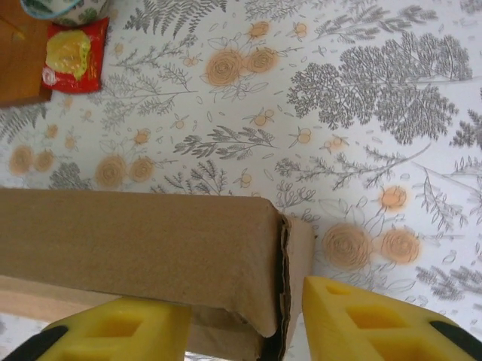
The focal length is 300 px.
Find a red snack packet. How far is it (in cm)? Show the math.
Pixel: (72, 68)
Edges: (70, 92), (77, 28)
Span in the image = √((77 - 70)² + (92 - 28)²) = 64 px
Real span ≈ 8.4 cm
Distance from the camera = focal length × real span / span in the image = 300 × 8.4 / 64 = 39.4 cm
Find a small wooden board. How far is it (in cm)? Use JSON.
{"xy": [22, 56], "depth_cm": 39.6}
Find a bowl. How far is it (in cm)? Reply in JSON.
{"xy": [68, 13], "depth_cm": 34.3}
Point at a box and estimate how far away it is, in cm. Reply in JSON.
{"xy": [224, 256], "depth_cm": 7.7}
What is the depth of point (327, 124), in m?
0.272
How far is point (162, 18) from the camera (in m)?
0.361
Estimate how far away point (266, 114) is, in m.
0.292
